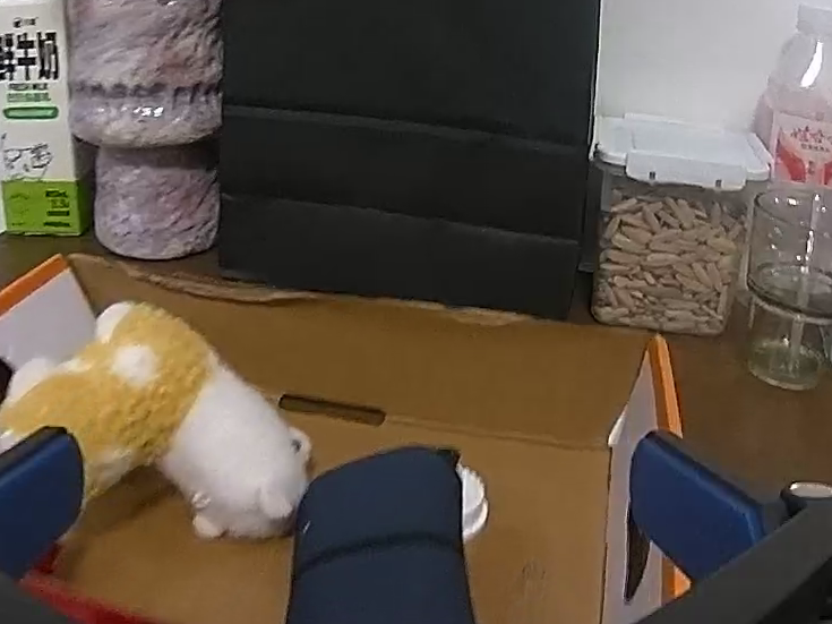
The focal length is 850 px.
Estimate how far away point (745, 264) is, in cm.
52.2
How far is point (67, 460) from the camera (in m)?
0.13
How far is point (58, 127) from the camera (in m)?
0.65
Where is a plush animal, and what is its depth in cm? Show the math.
Pixel: (146, 398)
Edges: (63, 362), (291, 516)
Apparent size = √((291 - 63)² + (516 - 362)²) = 275 px
Physical size ≈ 11.3 cm
Distance = focal length · physical size / apparent size = 850 · 11.3 / 275 = 34.9 cm
